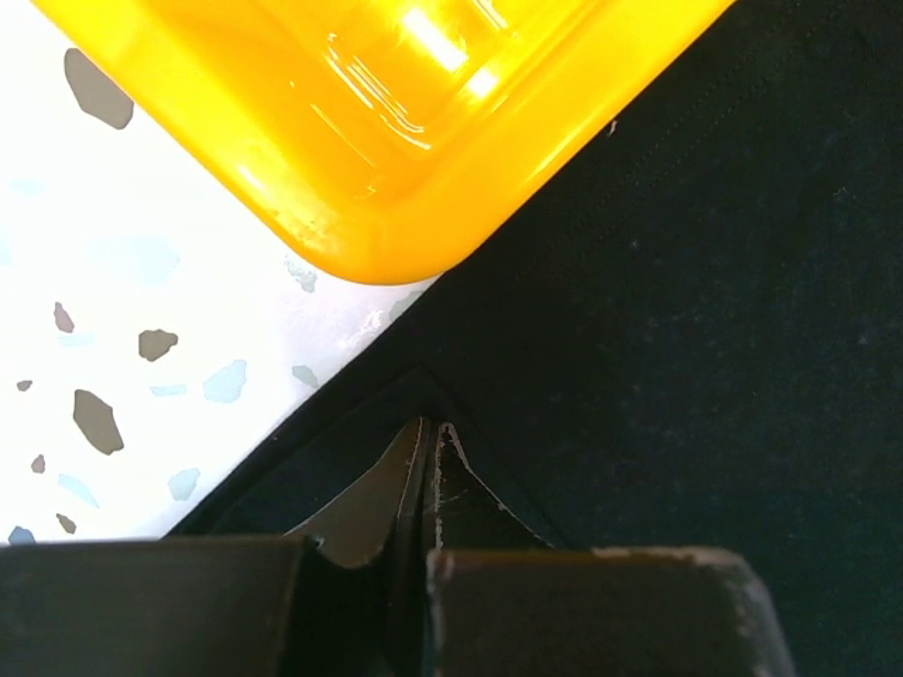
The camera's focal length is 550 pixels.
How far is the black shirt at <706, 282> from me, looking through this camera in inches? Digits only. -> 5.5
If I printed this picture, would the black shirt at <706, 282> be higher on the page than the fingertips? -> yes
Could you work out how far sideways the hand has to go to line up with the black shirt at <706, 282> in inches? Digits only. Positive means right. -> 2.8
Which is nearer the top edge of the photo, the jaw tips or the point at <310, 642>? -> the jaw tips
